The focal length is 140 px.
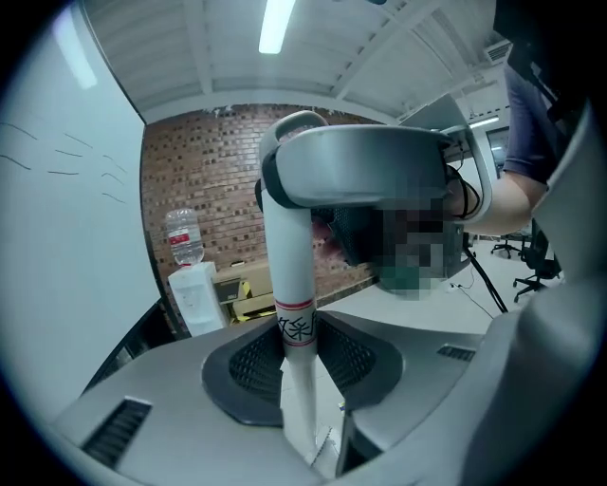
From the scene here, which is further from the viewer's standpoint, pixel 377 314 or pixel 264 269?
pixel 377 314

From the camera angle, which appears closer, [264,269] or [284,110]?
[264,269]

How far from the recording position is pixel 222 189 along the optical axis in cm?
120.5

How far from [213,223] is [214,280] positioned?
0.534 m

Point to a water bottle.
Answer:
(183, 237)

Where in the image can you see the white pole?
(292,276)

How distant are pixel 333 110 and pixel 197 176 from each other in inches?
71.69

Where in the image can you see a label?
(296, 328)

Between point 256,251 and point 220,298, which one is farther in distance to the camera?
point 256,251

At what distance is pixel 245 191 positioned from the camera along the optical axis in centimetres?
127.2

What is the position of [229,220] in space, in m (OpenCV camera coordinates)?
(-0.635, -0.156, 1.246)

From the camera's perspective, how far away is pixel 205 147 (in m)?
1.112

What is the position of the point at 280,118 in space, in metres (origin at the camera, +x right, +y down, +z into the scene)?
(-0.194, -1.318, 1.308)

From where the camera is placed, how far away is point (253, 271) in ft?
3.358

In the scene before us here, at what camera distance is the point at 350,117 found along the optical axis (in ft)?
5.180

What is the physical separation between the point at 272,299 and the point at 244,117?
1779 mm

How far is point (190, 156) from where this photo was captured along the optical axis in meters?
1.074

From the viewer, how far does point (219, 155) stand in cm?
116.5

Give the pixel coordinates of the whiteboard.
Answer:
(67, 180)

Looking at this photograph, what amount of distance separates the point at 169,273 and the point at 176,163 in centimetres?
106.3

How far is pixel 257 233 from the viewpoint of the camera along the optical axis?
1335mm
